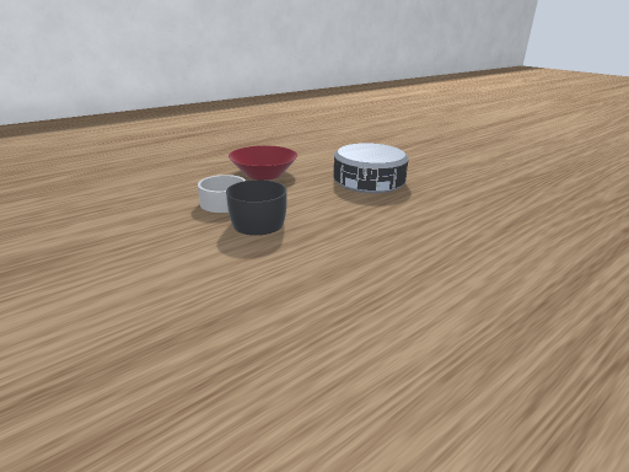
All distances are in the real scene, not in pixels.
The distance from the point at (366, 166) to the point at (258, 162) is 15.4 centimeters.
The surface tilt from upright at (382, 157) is 89 deg.
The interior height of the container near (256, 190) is 2.8 centimeters.
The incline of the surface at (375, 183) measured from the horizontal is 90 deg.
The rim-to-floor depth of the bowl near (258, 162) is 2.1 centimeters.
